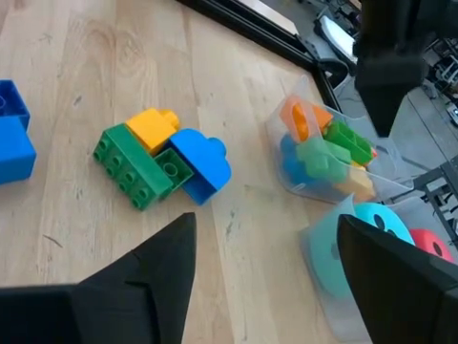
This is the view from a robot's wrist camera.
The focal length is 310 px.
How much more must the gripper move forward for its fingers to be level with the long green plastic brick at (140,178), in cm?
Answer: 11.8 cm
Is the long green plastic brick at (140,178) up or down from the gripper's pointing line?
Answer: down
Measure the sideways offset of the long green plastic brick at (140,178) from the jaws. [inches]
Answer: 3.4 in to the left
